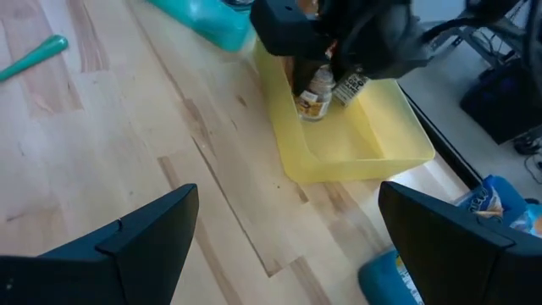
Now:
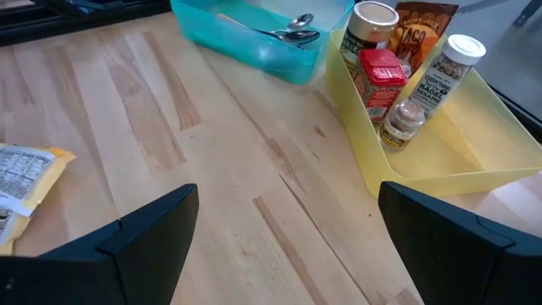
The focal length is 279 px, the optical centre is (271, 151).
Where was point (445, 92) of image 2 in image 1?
[361, 84]
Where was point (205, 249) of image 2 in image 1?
[91, 206]
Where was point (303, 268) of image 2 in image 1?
[203, 232]
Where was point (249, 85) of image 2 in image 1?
[173, 40]
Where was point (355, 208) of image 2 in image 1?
[265, 179]
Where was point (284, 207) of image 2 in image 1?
[192, 170]
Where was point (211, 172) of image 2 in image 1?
[112, 123]
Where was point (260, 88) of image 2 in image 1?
[185, 45]
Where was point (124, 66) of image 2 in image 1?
out of view
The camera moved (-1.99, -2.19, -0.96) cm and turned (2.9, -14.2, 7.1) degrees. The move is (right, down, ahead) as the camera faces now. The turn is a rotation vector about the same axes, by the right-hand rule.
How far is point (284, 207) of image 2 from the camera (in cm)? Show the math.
Same point in image 1: (192, 170)
Lens distortion: small
With the camera's turn undone = (192, 170) rotated by (-2.9, 14.2, -7.1) degrees = (266, 188)
Parallax in y = 188 − 207 = -19 px
Pixels from centre = 188 − 151 = 37 px
Depth = (focal length × move down − pixels from centre × move ahead) / parallax = (279 × (-2.19) − 37 × (-0.96)) / (-19) = (-611.01 − (-35.52)) / (-19) = -575.49 / (-19) = 30.3 cm
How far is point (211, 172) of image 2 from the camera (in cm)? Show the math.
Same point in image 1: (112, 123)
Lens distortion: small
With the camera's turn undone = (112, 123) rotated by (-2.9, 14.2, -7.1) degrees = (193, 153)
Parallax in y = 153 − 172 = -19 px
Pixels from centre = 153 − 151 = 2 px
Depth = (focal length × move down − pixels from centre × move ahead) / parallax = (279 × (-2.19) − 2 × (-0.96)) / (-19) = (-611.01 − (-1.92)) / (-19) = -609.09 / (-19) = 32.1 cm
